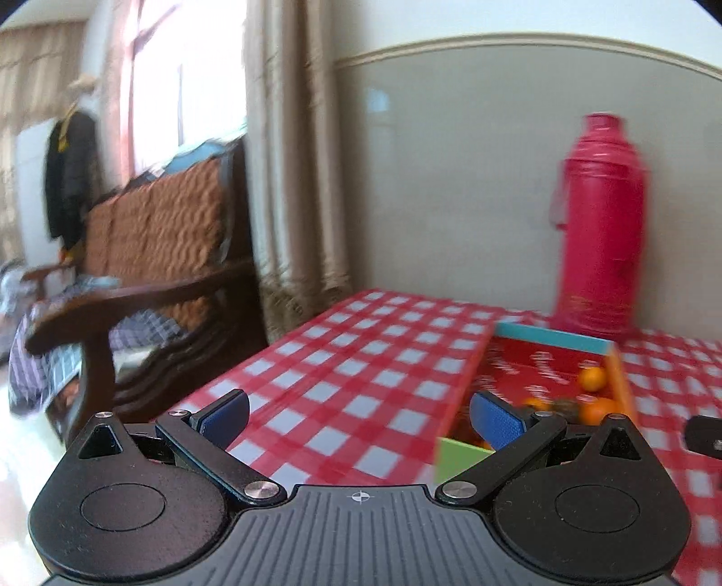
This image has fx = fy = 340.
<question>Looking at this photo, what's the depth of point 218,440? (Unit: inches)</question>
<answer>4.1 inches</answer>
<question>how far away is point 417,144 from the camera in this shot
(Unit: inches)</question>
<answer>24.5 inches</answer>
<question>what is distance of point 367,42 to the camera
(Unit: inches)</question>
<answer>23.3 inches</answer>
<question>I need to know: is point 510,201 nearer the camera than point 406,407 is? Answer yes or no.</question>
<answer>no</answer>
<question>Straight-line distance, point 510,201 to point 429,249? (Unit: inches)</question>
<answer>7.9 inches</answer>
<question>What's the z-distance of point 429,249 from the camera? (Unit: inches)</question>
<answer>27.1 inches</answer>
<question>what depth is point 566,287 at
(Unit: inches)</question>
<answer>18.0 inches</answer>
